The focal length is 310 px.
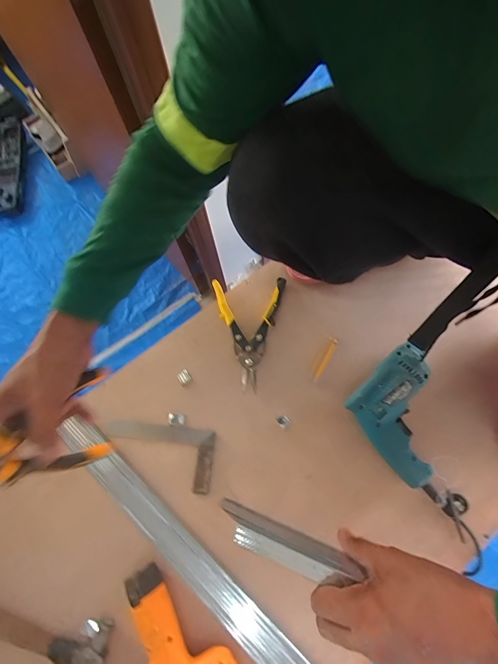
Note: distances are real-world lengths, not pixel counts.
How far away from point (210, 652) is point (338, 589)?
0.961 ft

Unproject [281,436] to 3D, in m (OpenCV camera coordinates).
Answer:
(0.058, 0.186, 0.557)

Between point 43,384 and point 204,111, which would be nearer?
point 204,111

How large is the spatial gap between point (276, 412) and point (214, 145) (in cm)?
42.6

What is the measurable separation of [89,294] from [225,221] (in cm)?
76.5

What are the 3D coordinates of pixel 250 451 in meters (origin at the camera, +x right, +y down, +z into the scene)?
(0.002, 0.209, 0.547)

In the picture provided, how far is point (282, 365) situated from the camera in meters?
0.583

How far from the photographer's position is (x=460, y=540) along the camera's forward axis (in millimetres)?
480

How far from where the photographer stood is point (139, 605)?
0.438 meters

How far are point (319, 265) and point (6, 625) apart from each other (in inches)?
26.33

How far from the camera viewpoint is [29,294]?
145.0 cm

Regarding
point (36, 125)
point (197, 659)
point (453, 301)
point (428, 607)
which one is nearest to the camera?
point (428, 607)

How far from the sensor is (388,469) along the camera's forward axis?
534mm

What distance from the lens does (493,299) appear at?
0.390 m

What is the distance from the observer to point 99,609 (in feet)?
1.536

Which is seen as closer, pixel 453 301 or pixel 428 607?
pixel 428 607

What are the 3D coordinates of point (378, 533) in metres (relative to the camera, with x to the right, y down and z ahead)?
(0.208, 0.324, 0.503)

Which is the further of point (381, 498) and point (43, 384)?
point (381, 498)

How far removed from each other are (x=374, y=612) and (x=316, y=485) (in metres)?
0.285

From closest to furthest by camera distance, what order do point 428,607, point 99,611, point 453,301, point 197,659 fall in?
point 428,607 → point 453,301 → point 197,659 → point 99,611

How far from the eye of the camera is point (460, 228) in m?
0.319

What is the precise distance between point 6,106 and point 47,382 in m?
2.164

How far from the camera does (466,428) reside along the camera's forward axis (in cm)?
53.0
